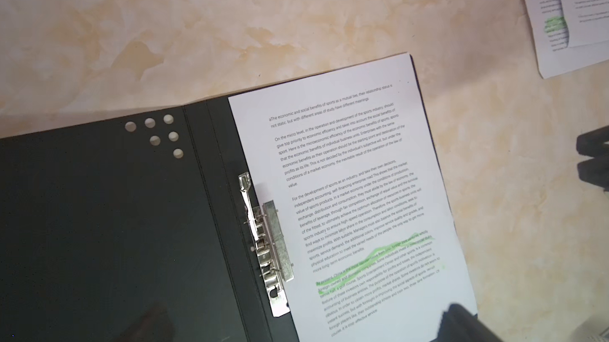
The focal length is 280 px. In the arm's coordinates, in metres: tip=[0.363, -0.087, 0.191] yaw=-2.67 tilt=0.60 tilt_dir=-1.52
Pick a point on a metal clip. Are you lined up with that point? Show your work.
Metal clip: at (268, 251)
Spot straight below the gripper: (251, 233)
Offset right in the picture ≈ 0.016 m
Offset up in the picture ≈ -0.017 m
Picture right, in the arm's axes = (cos(yaw), sin(yaw)) = (cos(-2.67), sin(-2.67)) = (-0.891, -0.454)
Picture up, in the arm's axes = (-sin(yaw), cos(yaw)) = (0.454, -0.891)
Move = offset right × picture right + offset up × picture up = 0.016 × (-0.891, -0.454) + (-0.017) × (0.454, -0.891) = (-0.022, 0.008) m
New position = tip + move = (0.363, -0.087) + (-0.022, 0.008) = (0.341, -0.079) m
Distance to move = √((-0.022)² + 0.008²) = 0.023 m
Lined up (within 0.02 m)? 0.023 ≥ 0.02, so no
